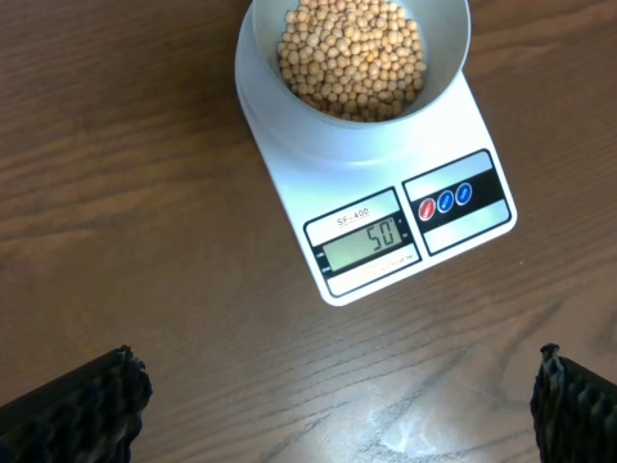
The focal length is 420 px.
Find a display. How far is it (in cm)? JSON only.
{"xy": [375, 237], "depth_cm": 28.5}
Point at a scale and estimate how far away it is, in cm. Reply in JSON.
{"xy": [393, 188], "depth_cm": 28.6}
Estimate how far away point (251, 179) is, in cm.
29.7
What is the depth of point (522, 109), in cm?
32.2
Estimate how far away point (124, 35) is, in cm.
29.4
